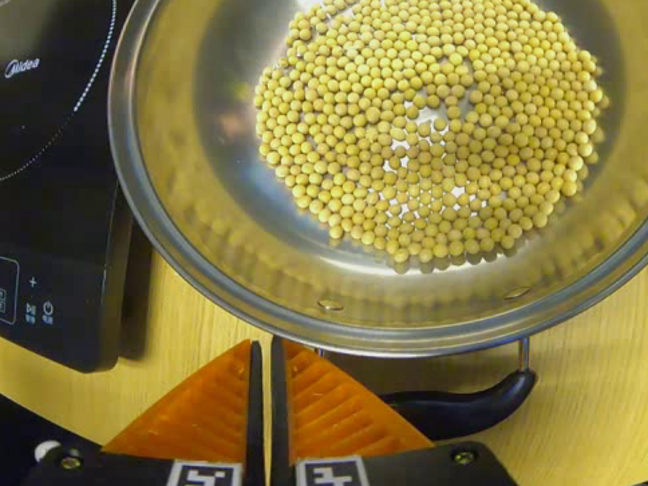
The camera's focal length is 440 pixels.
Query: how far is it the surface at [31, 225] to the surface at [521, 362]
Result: 10.7 inches
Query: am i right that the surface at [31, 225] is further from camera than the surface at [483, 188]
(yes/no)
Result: yes
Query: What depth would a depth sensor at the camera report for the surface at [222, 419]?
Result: 4.0 inches
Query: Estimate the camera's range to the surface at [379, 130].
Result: 7.5 inches
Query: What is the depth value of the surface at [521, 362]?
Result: 7.0 inches
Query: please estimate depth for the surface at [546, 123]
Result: 6.6 inches
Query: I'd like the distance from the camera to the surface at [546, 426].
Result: 6.9 inches
